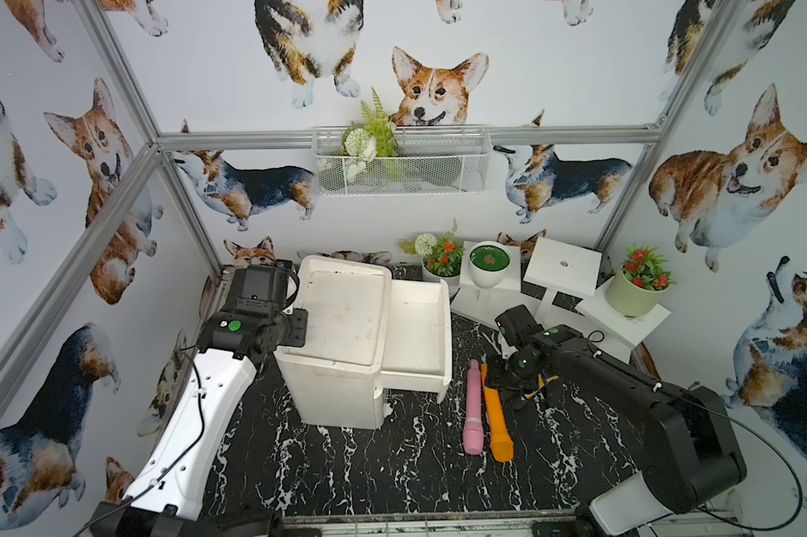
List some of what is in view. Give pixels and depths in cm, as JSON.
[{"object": "green pot red flowers", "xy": [633, 292], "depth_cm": 84.4}, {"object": "white cup green inside", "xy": [488, 262], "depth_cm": 92.6}]
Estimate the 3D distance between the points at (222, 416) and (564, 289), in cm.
72.7
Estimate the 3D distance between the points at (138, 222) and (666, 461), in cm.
103.5
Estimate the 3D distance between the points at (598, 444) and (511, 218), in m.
0.62
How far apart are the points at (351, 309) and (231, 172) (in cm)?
51.4
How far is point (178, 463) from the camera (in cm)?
41.3
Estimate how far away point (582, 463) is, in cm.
85.8
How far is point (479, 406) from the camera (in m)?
0.92
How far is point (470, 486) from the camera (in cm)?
83.0
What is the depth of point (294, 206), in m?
1.10
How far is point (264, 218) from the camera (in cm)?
113.4
